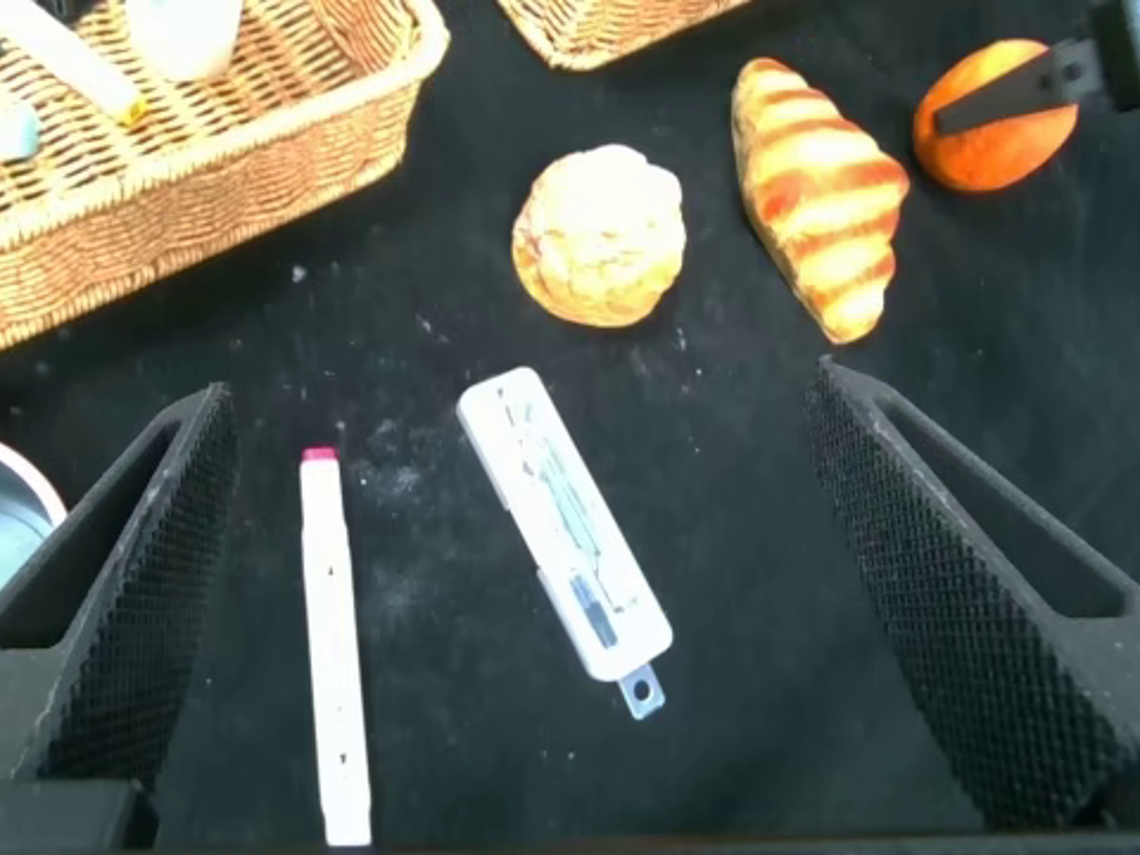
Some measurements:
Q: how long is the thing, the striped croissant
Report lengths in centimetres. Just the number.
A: 13.6
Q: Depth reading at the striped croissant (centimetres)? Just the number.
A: 36.3
